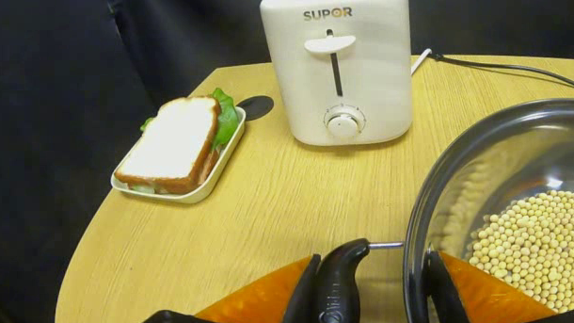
the point at (162, 51) or the point at (437, 293) in front:
The point at (437, 293).
the point at (437, 12) / the point at (437, 293) distance:
50 centimetres.
the point at (565, 145) depth value:
15 centimetres.
the point at (357, 114) z-depth:
24 centimetres.
